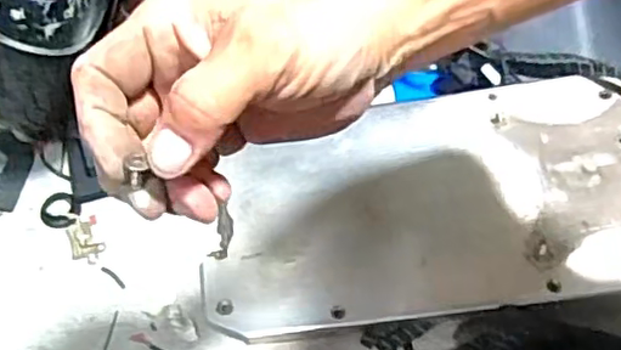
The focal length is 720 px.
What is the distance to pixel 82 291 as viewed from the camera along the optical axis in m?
0.650

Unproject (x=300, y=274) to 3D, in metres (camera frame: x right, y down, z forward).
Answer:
(-0.009, 0.089, 0.647)

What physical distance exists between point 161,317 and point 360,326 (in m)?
0.178

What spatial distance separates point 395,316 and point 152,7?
406mm

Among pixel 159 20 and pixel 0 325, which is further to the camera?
pixel 0 325

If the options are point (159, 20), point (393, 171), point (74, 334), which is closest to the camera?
point (159, 20)

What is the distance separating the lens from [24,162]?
711mm

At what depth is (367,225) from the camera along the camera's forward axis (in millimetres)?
670

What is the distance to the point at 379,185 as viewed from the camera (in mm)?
690

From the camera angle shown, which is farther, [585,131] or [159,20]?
[585,131]

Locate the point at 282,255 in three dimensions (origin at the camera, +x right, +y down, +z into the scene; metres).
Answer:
(-0.026, 0.074, 0.658)

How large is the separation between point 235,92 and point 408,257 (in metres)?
0.409

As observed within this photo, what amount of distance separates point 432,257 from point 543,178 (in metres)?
0.134

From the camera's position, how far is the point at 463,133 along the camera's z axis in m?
0.717

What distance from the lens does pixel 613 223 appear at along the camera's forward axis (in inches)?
26.00

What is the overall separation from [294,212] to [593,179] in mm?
271

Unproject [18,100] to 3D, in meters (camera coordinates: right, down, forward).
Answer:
(-0.256, -0.066, 0.613)

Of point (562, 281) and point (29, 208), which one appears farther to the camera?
point (29, 208)

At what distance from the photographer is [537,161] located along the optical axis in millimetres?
701

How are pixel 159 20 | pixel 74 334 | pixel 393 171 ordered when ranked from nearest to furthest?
1. pixel 159 20
2. pixel 74 334
3. pixel 393 171

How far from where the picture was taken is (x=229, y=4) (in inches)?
11.55

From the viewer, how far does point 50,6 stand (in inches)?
21.12
